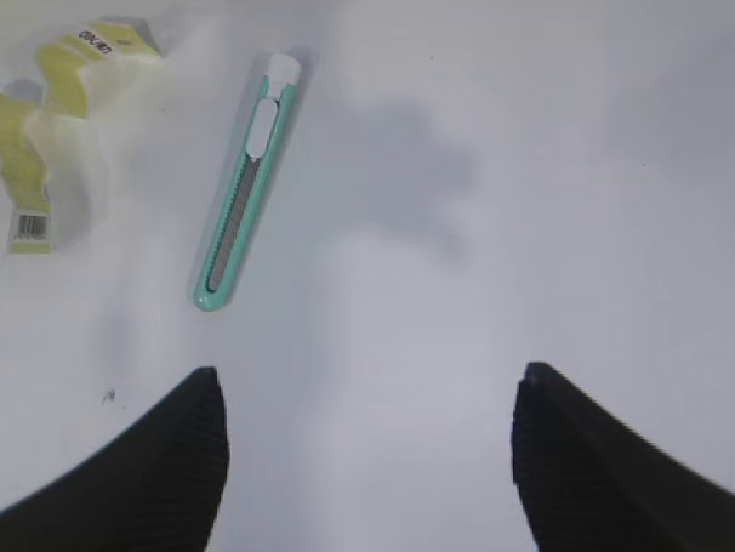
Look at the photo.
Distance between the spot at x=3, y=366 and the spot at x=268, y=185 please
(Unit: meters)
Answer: 0.161 m
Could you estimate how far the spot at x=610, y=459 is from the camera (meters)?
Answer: 0.083 m
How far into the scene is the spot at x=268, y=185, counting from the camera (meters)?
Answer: 0.289 m
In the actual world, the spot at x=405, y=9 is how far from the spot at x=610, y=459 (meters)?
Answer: 0.249 m
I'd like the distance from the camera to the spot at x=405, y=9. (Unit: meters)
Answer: 0.280 m
